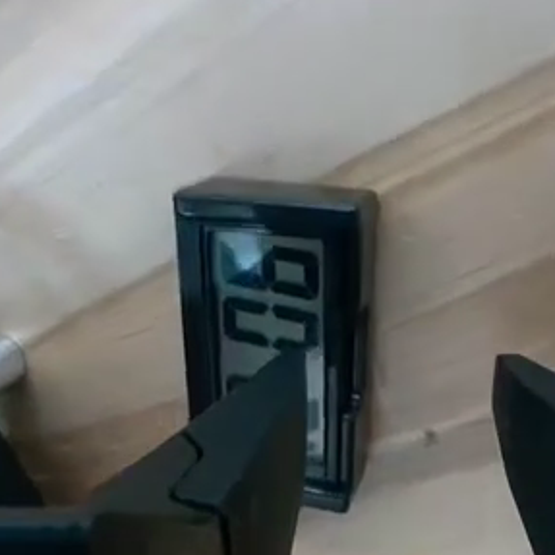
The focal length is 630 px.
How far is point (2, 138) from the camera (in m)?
0.145
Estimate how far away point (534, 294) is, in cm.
12.5
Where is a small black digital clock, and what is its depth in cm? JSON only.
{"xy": [271, 238], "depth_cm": 11.4}
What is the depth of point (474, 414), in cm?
13.6
